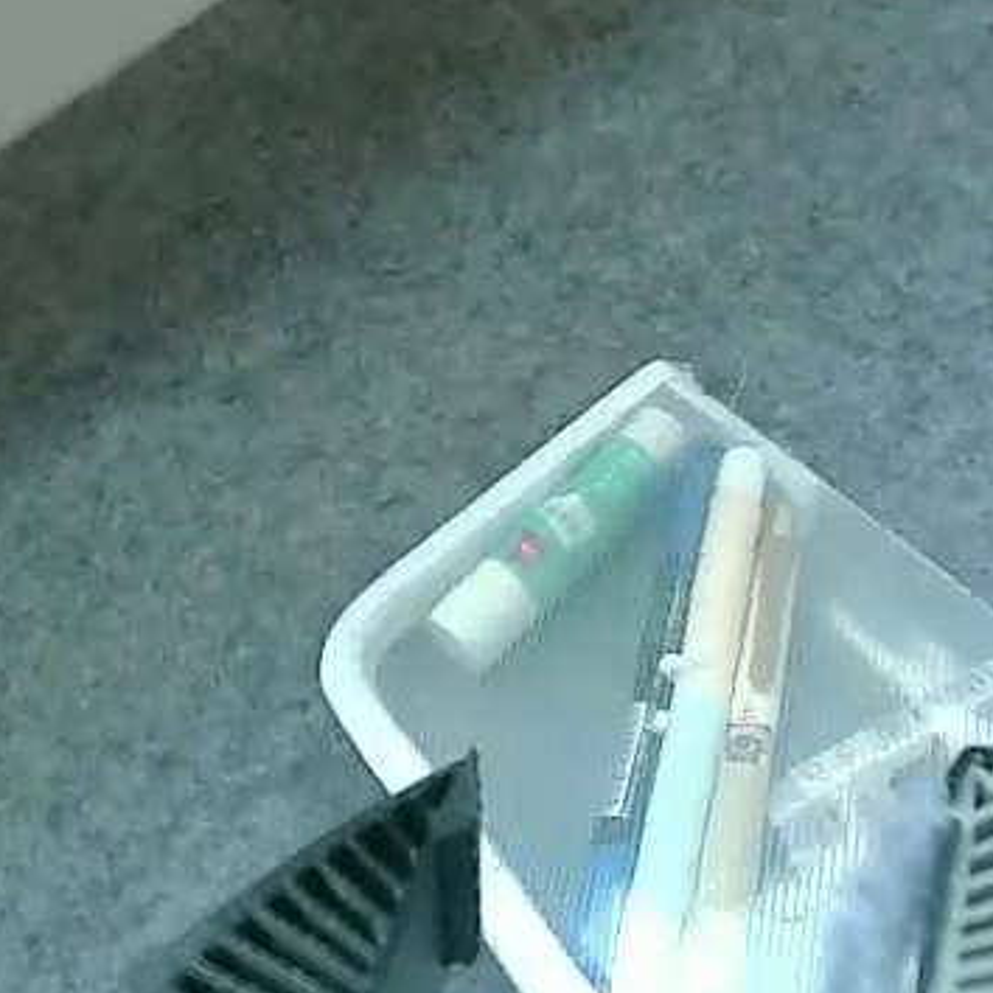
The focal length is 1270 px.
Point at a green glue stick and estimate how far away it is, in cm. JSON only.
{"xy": [573, 525], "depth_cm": 32.8}
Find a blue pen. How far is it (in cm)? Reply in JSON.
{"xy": [680, 514], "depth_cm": 33.1}
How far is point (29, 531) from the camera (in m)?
0.367
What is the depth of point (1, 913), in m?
0.335
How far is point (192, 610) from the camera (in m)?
0.350
